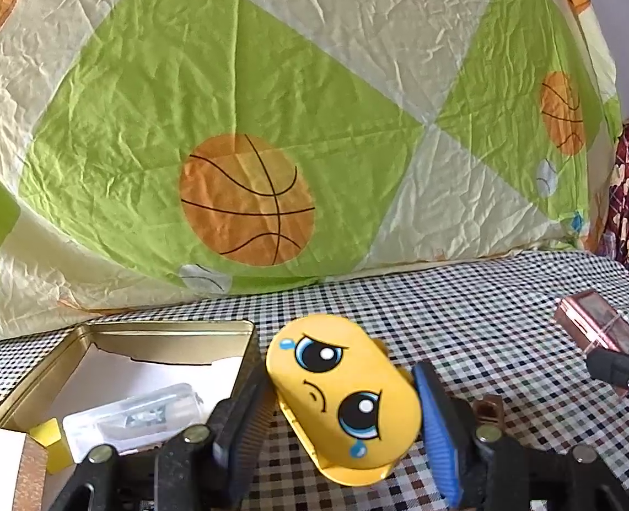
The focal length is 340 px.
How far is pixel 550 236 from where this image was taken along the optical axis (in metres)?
0.491

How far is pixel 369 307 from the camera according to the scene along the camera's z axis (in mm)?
379

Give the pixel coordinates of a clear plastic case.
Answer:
(133, 414)

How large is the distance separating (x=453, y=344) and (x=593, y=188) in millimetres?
563

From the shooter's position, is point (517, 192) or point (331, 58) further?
point (517, 192)

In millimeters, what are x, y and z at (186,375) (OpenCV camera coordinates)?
(-115, 103, 269)

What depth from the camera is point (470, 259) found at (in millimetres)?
477

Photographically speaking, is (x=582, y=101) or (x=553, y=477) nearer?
(x=553, y=477)

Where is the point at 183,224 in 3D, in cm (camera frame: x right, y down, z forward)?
(-14.9, -3.7, 36.2)

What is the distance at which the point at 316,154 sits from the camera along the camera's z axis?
0.379 m

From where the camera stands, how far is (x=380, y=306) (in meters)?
0.377

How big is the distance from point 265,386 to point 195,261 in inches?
12.39

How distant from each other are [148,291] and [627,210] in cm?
92.4

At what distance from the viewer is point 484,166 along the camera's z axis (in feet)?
1.422

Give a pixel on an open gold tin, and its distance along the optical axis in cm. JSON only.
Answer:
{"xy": [77, 348], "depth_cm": 26.2}

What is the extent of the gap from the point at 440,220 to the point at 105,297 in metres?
0.470

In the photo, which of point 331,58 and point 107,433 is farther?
point 331,58

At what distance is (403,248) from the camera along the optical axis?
445 millimetres

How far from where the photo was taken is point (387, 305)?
379 millimetres
